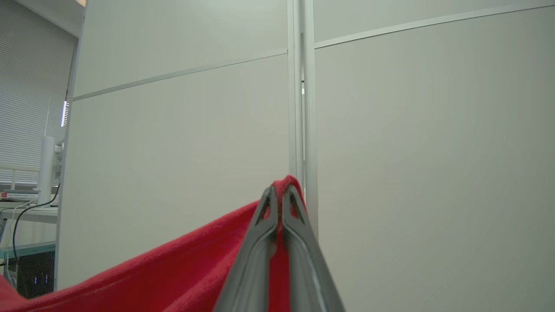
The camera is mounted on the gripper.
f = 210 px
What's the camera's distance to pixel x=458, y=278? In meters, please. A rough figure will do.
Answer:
0.45
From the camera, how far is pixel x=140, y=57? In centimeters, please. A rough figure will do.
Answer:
85
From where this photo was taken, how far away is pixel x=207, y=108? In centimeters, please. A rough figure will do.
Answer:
72
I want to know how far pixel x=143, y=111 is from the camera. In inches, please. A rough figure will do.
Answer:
32
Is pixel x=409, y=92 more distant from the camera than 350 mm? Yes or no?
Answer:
Yes.
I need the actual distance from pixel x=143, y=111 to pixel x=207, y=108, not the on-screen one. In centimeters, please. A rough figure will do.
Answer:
31
